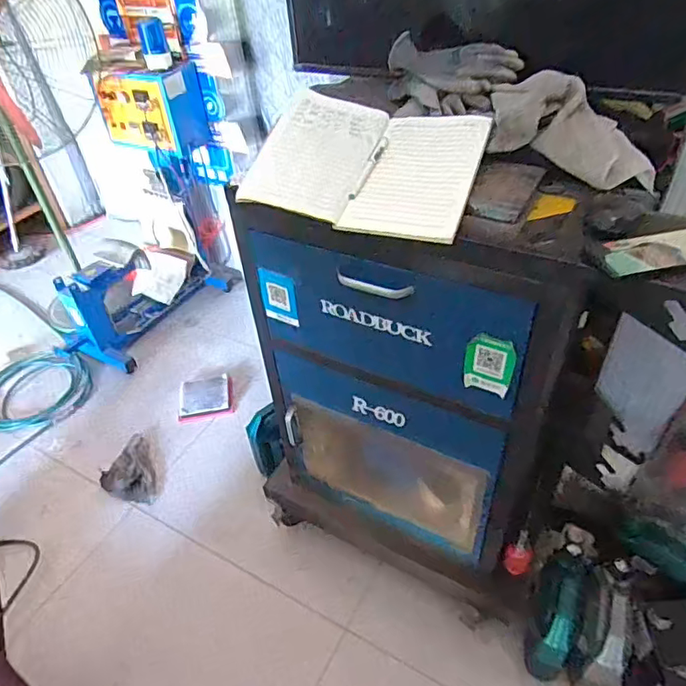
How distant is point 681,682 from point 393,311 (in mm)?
1006

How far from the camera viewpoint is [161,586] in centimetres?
159.8

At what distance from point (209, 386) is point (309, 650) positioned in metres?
1.02

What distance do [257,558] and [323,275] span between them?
3.548 ft

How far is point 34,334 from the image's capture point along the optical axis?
7.721ft

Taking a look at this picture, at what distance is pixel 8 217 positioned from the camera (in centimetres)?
246.7

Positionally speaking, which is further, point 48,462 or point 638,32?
point 48,462

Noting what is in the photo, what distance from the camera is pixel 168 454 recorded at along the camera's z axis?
1886 millimetres

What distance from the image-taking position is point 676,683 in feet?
3.67

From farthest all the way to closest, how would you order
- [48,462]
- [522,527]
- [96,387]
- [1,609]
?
1. [96,387]
2. [48,462]
3. [1,609]
4. [522,527]

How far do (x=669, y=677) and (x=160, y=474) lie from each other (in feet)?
4.99

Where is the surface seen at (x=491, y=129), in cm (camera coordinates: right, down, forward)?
(22.9, -32.9, 81.8)

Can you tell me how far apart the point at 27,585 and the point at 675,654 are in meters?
1.67

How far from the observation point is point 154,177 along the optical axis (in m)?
2.12

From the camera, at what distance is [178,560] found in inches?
64.87

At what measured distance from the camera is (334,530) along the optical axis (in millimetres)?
1564

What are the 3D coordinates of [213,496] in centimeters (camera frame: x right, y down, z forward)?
(-43.2, 51.2, 176.9)

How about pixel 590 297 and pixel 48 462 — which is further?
pixel 48 462

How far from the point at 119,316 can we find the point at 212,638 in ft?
4.37

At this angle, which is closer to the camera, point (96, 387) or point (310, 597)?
point (310, 597)

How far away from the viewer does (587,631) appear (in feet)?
3.94

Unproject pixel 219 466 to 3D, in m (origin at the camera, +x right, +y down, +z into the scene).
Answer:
(-0.428, 0.428, 1.835)

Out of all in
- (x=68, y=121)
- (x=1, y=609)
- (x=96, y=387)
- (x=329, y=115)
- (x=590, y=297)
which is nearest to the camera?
(x=329, y=115)
